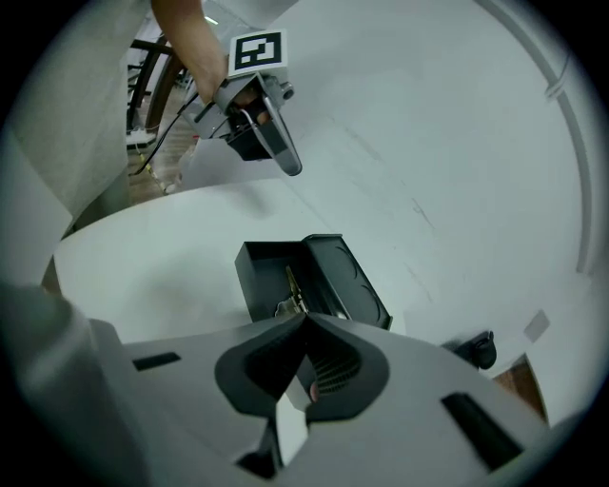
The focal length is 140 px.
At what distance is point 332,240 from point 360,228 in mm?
225

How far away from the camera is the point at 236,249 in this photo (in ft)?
0.78

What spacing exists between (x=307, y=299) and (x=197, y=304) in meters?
0.18

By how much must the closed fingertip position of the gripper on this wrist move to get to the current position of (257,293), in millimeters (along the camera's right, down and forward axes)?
(-54, 10, 60)

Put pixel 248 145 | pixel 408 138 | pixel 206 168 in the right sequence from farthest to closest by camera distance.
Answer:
pixel 206 168, pixel 408 138, pixel 248 145

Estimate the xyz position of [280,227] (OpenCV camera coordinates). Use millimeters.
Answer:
(-66, -37, 358)

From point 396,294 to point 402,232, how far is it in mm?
292

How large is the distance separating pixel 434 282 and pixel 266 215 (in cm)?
68.5

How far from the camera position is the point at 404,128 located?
32.3 centimetres

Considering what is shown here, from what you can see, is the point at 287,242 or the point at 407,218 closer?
the point at 287,242

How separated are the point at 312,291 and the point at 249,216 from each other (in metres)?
0.21

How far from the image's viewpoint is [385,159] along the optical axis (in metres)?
0.39

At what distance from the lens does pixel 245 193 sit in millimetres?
341

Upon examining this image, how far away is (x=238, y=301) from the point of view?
19.0 cm

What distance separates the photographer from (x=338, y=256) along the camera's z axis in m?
0.32

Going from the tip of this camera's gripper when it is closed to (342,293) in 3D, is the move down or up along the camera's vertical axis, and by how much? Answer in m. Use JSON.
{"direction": "down", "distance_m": 0.038}

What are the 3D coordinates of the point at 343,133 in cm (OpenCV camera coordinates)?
(12.0, -35.9, 39.9)

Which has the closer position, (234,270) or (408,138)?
(234,270)

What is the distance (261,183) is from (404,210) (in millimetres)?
482

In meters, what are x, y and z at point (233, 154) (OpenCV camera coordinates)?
(-0.340, -0.411, 0.566)

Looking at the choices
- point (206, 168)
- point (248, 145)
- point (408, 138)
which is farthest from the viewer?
point (206, 168)

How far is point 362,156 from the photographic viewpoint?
410 millimetres

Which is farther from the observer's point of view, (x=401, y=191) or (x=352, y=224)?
(x=352, y=224)

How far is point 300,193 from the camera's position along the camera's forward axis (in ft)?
1.77

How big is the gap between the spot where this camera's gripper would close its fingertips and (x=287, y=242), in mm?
149

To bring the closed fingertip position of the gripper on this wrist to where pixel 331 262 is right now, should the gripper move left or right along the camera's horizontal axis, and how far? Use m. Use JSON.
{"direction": "right", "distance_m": 0.057}

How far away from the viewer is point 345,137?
0.40 metres
